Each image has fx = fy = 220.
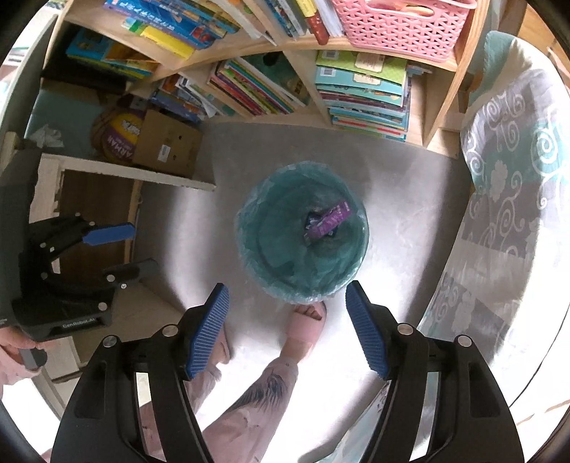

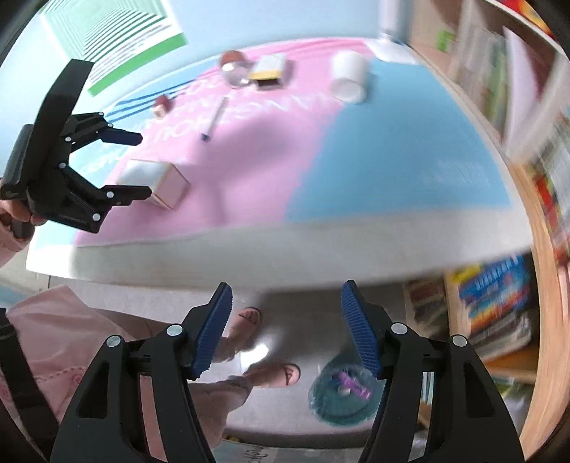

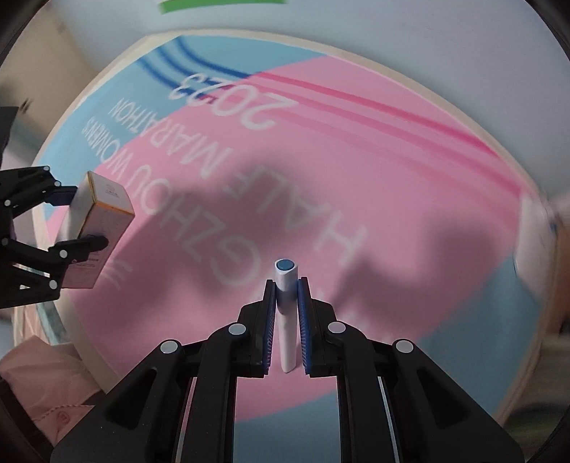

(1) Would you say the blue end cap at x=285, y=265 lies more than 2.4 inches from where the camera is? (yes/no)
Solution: Yes
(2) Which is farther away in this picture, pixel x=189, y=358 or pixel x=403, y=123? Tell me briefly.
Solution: Pixel x=403, y=123, it's more distant.
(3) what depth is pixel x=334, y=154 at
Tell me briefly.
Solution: It's about 8.9 inches away.
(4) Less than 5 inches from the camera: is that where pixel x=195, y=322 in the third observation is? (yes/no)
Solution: No
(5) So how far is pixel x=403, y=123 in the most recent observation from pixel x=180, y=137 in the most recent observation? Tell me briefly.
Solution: Around 11.7 inches, point to point.
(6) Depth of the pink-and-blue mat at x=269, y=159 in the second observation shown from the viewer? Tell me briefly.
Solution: It's 11.3 inches away.
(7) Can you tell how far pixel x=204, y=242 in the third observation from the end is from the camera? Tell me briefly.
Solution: About 31.8 inches.
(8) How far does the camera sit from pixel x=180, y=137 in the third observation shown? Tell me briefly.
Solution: I'd estimate 10.0 inches.
